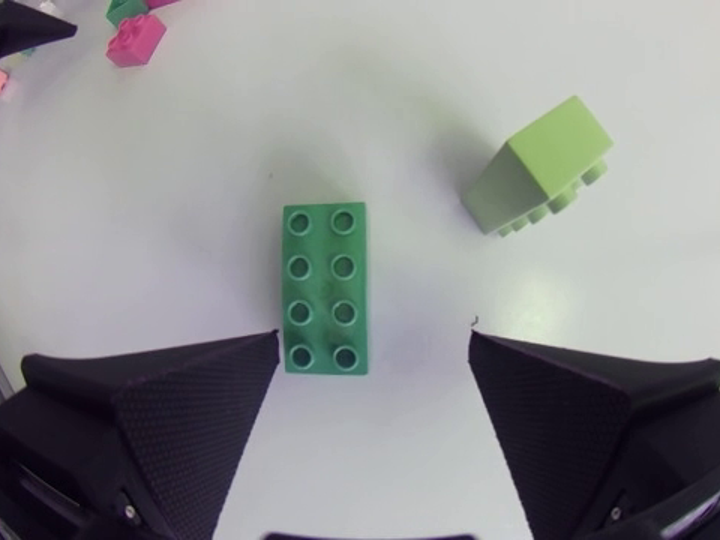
The physical width of the long green brick at (324, 288) comes out to 0.031 m.
The vector from the long green brick at (324, 288) to the lime block at (539, 165) has a length of 0.080 m.
In terms of distance to the camera, between the long green brick at (324, 288) and the lime block at (539, 165) the larger belongs to the long green brick.
